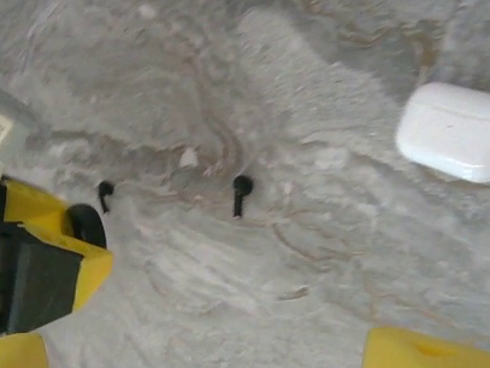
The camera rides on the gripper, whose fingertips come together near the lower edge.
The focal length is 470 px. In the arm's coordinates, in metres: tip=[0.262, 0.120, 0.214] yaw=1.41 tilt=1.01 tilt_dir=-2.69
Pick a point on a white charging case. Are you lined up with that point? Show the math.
White charging case: at (461, 132)
Where the gripper would land if it went straight down: (476, 331)
Gap right in the picture ~ 0.015 m, after correcting for the viewing angle (in raw pixels, the point is left of the landing spot)
Gap up in the picture ~ 0.096 m
Picture right, in the arm's axes = (cos(yaw), sin(yaw)) = (cos(1.41), sin(1.41)) = (0.160, 0.987)
Picture up, in the arm's axes = (-sin(yaw), cos(yaw)) = (-0.987, 0.160)
Move = gap right * picture right + gap up * picture up = 0.015 * (0.160, 0.987) + 0.096 * (-0.987, 0.160) = (-0.092, 0.030) m
Goal = tip + move = (0.262, 0.120) + (-0.092, 0.030) = (0.170, 0.150) m
Length of the move = sqrt((-0.092)**2 + 0.030**2) = 0.097 m
Lined up (within 0.02 m)? 0.097 >= 0.02, so no
